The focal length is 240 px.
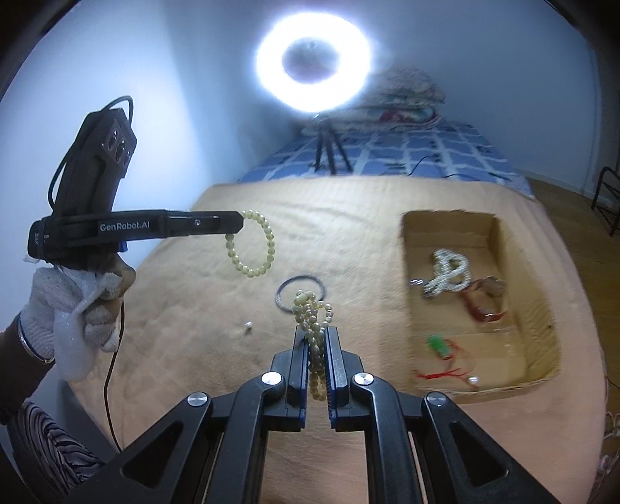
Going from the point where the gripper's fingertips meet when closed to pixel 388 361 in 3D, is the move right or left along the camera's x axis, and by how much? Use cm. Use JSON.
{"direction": "right", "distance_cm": 8.4}

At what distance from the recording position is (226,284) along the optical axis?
0.390 metres

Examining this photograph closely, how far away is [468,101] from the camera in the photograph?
38.32 inches

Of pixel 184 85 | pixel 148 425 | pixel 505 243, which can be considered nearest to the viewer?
pixel 148 425

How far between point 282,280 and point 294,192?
305 mm

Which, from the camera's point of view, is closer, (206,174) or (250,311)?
(250,311)

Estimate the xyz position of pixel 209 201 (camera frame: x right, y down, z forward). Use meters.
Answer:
(-0.316, -0.211, 0.668)

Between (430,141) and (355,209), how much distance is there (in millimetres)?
646

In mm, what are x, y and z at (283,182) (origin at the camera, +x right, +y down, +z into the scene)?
(-78, -244, 639)

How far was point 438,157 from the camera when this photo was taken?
658 mm

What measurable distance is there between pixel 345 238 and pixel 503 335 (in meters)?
0.296

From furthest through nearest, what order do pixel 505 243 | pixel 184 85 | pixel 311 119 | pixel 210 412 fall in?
pixel 311 119
pixel 184 85
pixel 505 243
pixel 210 412

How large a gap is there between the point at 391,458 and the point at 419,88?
1146 mm

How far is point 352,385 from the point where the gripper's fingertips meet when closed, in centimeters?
5.5

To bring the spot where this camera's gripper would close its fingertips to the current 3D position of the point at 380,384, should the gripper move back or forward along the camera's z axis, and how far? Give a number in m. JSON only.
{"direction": "back", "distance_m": 0.055}

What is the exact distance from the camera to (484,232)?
0.308 metres

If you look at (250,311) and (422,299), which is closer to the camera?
(422,299)

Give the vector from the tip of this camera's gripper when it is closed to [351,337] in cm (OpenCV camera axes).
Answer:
(4.7, 4.5, 14.5)

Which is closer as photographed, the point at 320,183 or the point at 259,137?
the point at 320,183

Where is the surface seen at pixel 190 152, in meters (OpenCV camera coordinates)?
(-0.382, -0.371, 0.619)

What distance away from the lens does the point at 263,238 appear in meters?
0.467

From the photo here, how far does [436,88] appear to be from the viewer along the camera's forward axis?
0.706m

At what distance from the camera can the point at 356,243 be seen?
0.397 metres

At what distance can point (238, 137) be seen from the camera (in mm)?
798

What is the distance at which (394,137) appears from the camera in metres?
0.879

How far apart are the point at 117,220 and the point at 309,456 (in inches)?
9.95

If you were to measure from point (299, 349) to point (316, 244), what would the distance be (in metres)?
0.327
